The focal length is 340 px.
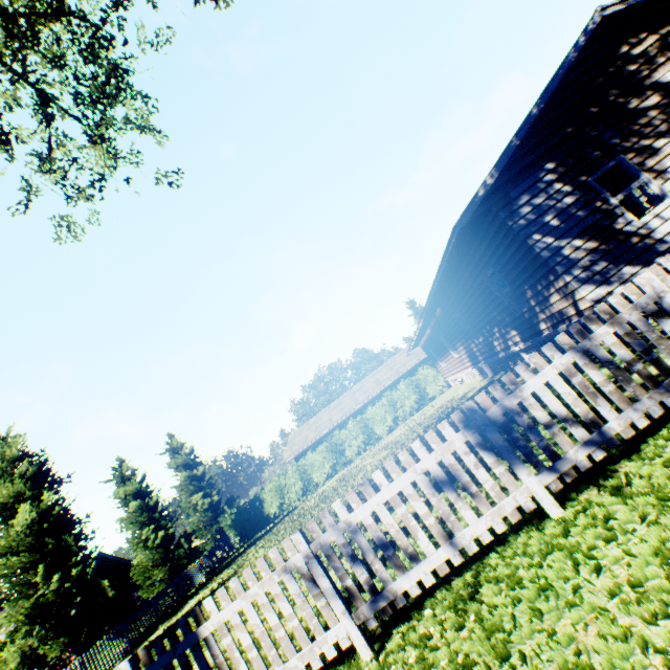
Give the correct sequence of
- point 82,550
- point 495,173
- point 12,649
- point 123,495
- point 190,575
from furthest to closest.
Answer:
point 123,495
point 190,575
point 82,550
point 12,649
point 495,173

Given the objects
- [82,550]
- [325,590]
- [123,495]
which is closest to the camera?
[325,590]

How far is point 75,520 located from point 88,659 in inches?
286

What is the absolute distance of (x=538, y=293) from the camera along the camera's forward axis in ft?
29.4

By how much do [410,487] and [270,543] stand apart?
1580 centimetres

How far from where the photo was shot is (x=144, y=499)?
25.2 m

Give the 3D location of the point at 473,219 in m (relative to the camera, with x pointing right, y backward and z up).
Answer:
(3.46, -8.35, 2.88)

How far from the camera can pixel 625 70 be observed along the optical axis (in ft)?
28.0

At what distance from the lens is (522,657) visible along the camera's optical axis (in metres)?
2.36

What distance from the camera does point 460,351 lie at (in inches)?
735

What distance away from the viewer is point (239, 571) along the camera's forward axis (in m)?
15.3

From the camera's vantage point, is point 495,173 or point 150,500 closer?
point 495,173

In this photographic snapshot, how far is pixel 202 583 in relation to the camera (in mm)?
21094

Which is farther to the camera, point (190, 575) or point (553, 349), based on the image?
point (190, 575)

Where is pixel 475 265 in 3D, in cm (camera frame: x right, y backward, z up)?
(457, -1088, 226)

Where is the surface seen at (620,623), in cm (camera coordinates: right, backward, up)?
(184, -217, -186)

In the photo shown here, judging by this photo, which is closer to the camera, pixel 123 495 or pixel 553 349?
pixel 553 349

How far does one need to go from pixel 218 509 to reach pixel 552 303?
109 ft

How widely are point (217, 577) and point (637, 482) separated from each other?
22006 millimetres

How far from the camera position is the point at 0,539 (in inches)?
656

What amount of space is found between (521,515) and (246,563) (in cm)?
1625

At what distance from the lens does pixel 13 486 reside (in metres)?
17.8

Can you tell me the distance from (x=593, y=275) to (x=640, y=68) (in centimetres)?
576
